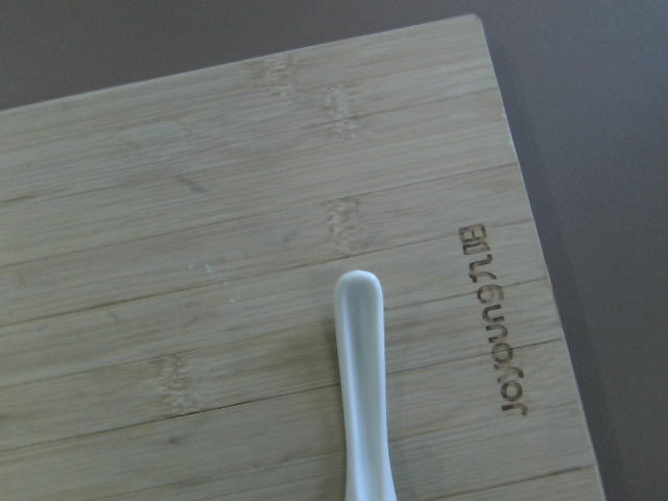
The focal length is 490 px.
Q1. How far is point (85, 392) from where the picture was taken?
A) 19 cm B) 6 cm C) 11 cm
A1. A

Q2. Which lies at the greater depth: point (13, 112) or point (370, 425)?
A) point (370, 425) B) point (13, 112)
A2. B

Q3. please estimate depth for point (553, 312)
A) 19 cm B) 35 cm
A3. A

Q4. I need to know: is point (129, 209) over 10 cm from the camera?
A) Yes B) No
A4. A

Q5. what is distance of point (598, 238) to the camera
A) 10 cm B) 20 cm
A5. B

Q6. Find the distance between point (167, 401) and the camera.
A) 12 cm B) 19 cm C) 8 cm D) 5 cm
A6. B

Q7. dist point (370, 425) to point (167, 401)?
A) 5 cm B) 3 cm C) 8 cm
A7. C

